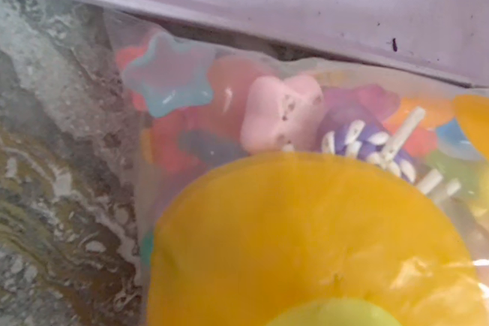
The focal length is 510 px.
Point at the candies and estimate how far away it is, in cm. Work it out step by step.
Pixel: (270, 106)
Endpoints: (244, 114), (325, 112)
Size in pixels = √((325 - 244)² + (114 - 112)²) = 81 px
Physical size ≈ 1.7 cm
Distance = focal length · physical size / size in pixels = 510 · 1.7 / 81 = 10.7 cm
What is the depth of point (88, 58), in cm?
13.1
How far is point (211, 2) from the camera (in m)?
0.155
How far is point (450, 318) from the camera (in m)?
0.097
